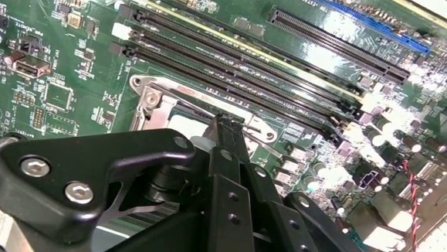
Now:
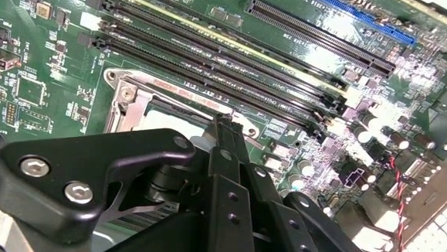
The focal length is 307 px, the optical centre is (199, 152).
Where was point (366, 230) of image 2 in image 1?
[379, 230]
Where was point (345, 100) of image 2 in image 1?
[361, 105]
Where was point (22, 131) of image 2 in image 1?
[48, 134]
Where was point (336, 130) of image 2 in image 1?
[352, 134]
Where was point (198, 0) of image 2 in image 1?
[222, 10]
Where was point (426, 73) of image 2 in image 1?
[438, 79]
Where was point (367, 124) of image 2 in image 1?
[381, 128]
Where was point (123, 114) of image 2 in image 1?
[148, 118]
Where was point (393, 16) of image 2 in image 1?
[411, 28]
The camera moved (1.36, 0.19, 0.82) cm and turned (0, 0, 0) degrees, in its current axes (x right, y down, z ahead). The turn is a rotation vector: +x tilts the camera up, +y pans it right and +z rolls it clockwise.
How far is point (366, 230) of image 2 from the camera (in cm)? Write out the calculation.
Same point in image 1: (379, 230)
Lens distortion: small
With the camera's turn undone = (379, 230) rotated by (0, 0, 0) degrees = (379, 230)
Shift in x = 379 − 366 = 13 px
Pixels from centre = 379 − 199 = 180 px
Depth = (focal length × move right − pixels from centre × move ahead) / shift = (307 × 1.36 − 180 × 0.82) / 13 = (417.52 − 147.6) / 13 = 269.92 / 13 = 20.8 cm
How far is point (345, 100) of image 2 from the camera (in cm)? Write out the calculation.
Same point in image 1: (361, 105)
Lens distortion: small
With the camera's turn undone = (361, 105) rotated by (0, 0, 0) degrees = (361, 105)
Shift in x = 361 − 345 = 16 px
Pixels from centre = 361 − 199 = 162 px
Depth = (focal length × move right − pixels from centre × move ahead) / shift = (307 × 1.36 − 162 × 0.82) / 16 = (417.52 − 132.84) / 16 = 284.68 / 16 = 17.8 cm
